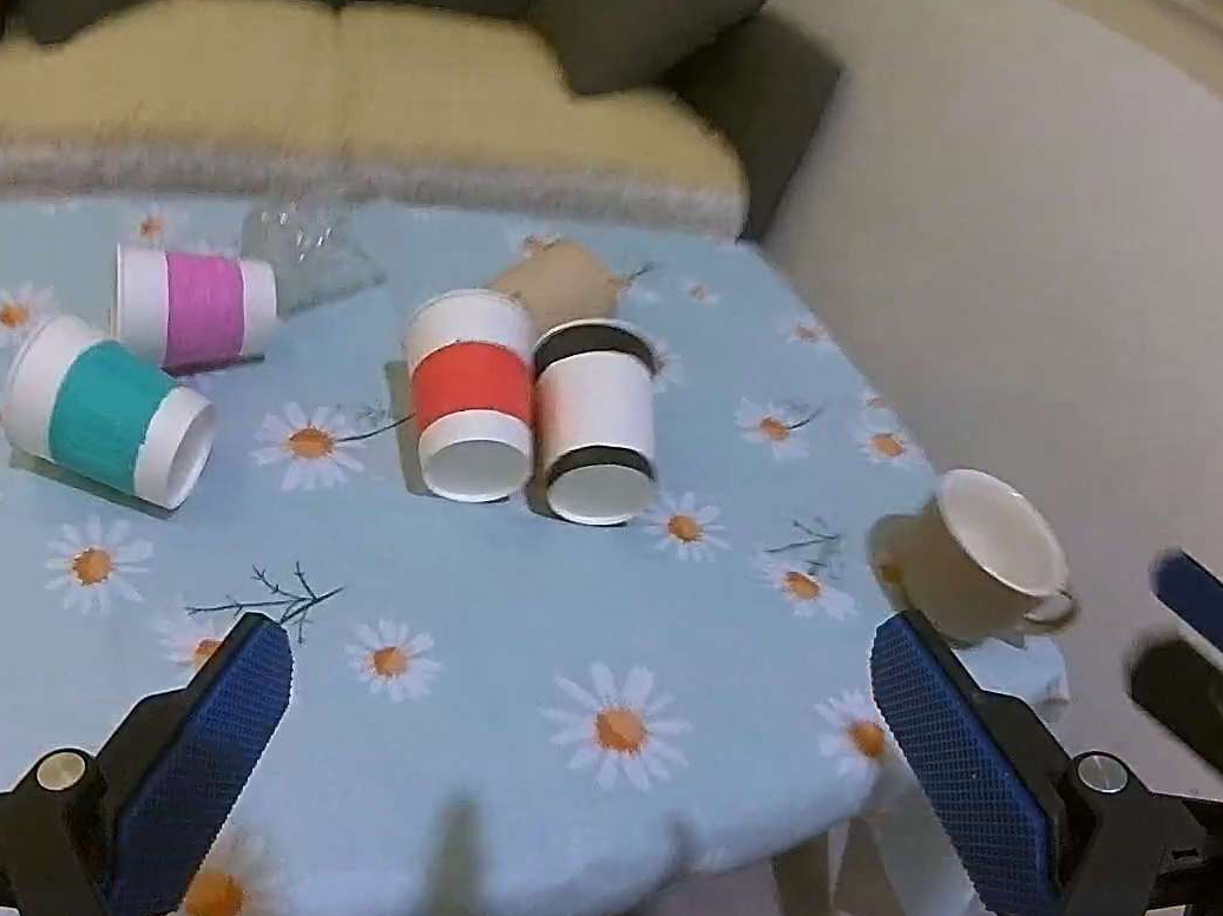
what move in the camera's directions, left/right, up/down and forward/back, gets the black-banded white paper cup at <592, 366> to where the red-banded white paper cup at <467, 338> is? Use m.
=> Left: 0.063 m, up: 0.013 m, back: 0.016 m
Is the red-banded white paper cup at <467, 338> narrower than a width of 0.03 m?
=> No
